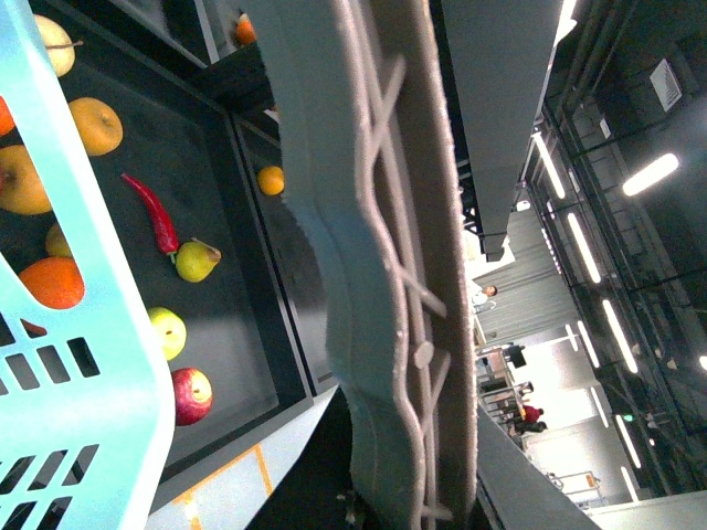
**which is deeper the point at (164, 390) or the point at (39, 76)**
the point at (164, 390)

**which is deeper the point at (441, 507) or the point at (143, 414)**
the point at (143, 414)

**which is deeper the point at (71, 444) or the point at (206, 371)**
the point at (206, 371)

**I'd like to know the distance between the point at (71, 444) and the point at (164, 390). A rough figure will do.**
5 cm

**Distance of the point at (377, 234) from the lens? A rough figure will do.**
6 cm

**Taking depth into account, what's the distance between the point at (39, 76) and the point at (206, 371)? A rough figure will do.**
64 cm

